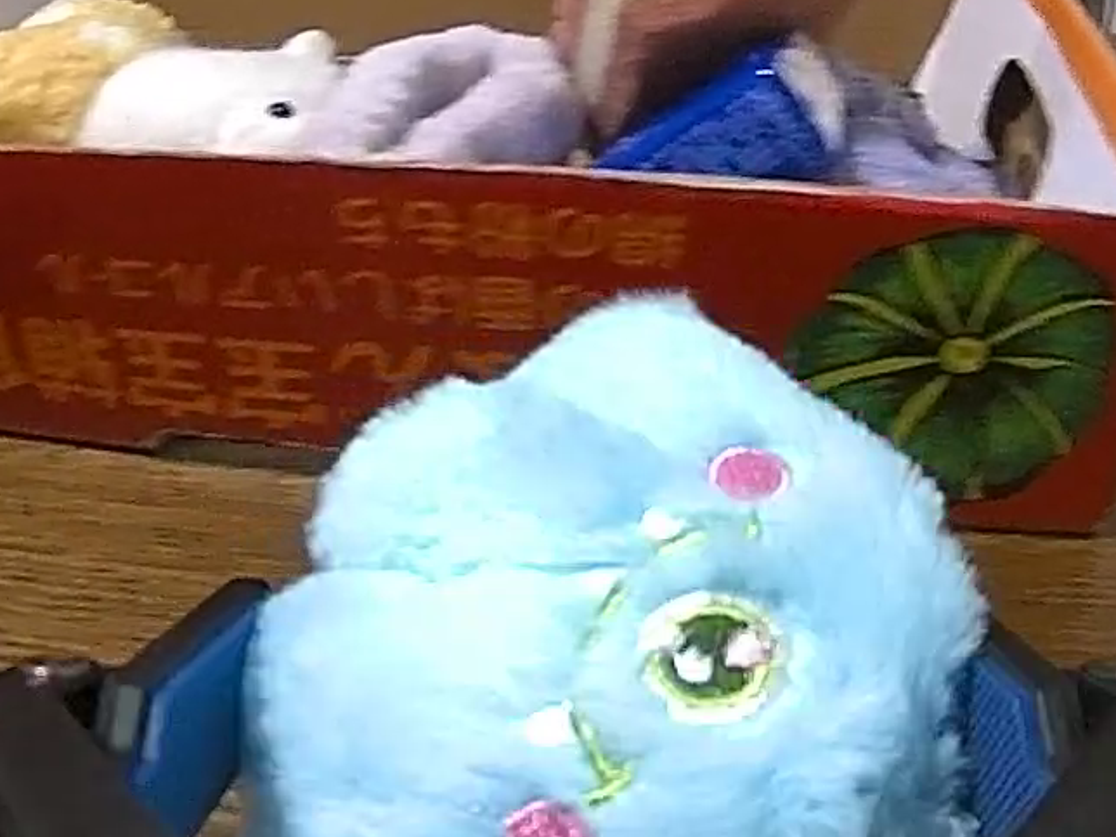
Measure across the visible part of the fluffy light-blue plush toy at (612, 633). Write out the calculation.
Actual size ≈ 6.9 cm
Opposite edges: (250, 651), (986, 615)
Size in the image = √((986 − 250)² + (651 − 615)²) = 737 px
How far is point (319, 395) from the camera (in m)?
0.237
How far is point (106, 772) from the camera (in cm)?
7.8
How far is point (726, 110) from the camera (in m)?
0.253
